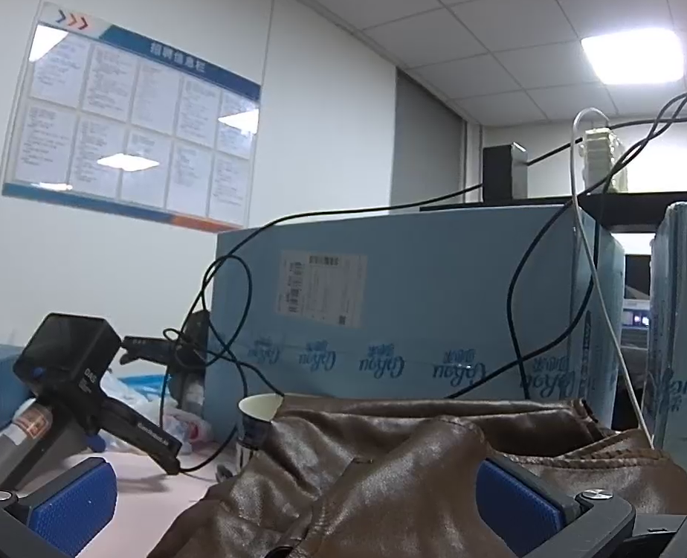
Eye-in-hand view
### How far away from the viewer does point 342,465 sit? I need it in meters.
about 0.28 m

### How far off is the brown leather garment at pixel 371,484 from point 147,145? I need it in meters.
about 2.23 m

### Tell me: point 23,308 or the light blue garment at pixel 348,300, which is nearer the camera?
not in frame

